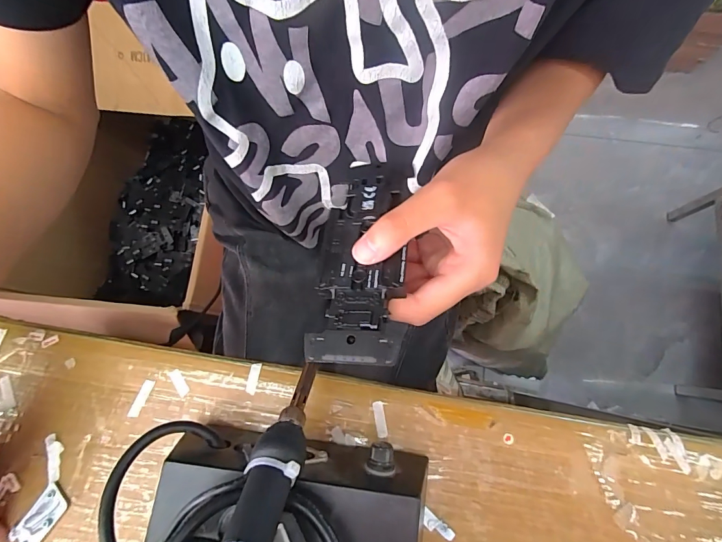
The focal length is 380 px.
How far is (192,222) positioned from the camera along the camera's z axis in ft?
3.218

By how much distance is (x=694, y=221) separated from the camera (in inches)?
40.86

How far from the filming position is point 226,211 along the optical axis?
0.461m

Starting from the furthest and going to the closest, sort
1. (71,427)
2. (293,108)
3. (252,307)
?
(252,307), (293,108), (71,427)

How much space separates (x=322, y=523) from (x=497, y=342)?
0.660 metres

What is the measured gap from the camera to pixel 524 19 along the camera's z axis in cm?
21.2

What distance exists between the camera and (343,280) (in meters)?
0.198

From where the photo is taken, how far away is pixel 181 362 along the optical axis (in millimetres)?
242

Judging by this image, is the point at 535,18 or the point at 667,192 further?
the point at 667,192

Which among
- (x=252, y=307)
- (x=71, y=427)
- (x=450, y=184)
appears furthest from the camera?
(x=252, y=307)

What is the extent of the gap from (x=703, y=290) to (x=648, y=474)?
1078 mm

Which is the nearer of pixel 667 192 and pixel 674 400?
pixel 674 400

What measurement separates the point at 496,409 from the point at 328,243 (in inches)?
5.63

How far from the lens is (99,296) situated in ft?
3.243

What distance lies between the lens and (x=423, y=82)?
256mm

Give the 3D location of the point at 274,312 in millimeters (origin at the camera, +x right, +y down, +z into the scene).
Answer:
(-101, 48, 448)

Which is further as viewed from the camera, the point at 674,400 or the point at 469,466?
the point at 674,400

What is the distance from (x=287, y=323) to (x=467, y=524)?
0.946ft

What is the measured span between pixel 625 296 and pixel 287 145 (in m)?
1.109

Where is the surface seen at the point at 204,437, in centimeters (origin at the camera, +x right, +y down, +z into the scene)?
(-8.2, 8.7, 20.0)

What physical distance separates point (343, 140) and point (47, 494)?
0.302 metres

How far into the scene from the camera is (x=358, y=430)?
0.230m

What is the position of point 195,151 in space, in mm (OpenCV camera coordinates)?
(-470, -341, 1090)
